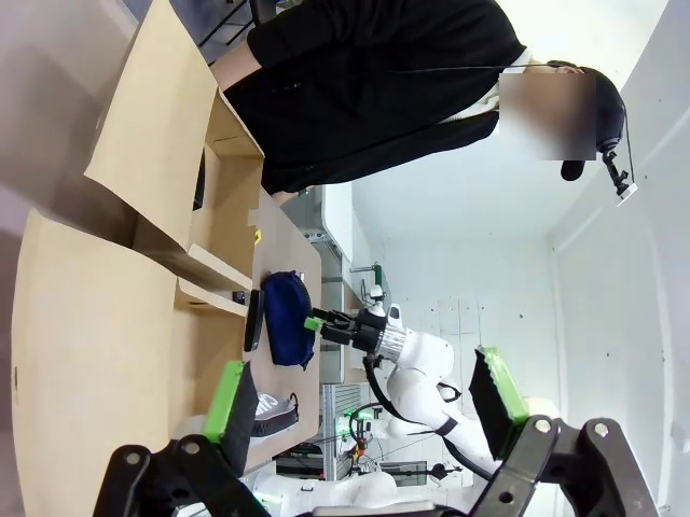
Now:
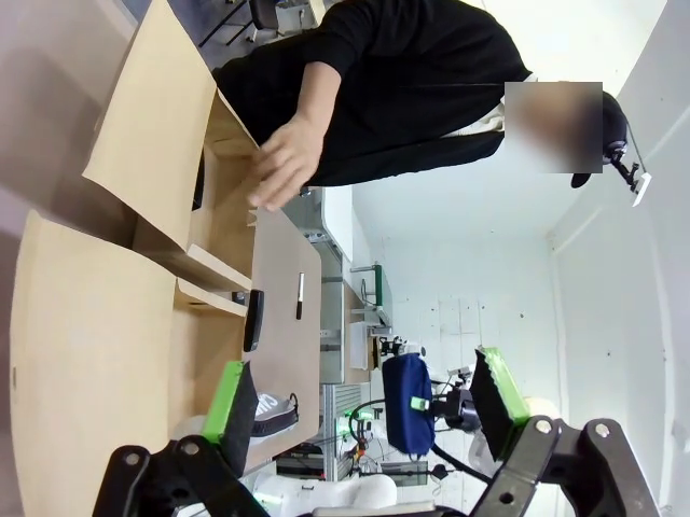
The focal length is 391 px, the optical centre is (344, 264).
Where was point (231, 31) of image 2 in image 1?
[231, 31]
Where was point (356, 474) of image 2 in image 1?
[355, 474]
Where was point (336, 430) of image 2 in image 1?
[336, 429]
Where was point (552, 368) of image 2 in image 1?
[551, 369]
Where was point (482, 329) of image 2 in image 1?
[482, 329]
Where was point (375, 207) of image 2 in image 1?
[375, 207]
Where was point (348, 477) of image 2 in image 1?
[348, 477]
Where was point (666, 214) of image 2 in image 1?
[666, 215]
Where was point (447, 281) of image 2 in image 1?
[447, 281]
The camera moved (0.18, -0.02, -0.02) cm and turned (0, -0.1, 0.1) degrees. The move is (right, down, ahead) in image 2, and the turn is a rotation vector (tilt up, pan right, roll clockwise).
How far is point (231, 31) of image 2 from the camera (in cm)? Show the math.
Same point in image 1: (231, 31)
Lens distortion: too large to triangulate
Estimated depth ≈ 218.6 cm
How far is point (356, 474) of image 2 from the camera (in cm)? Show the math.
Same point in image 1: (355, 474)
Lens distortion: too large to triangulate
Estimated depth ≈ 224.3 cm
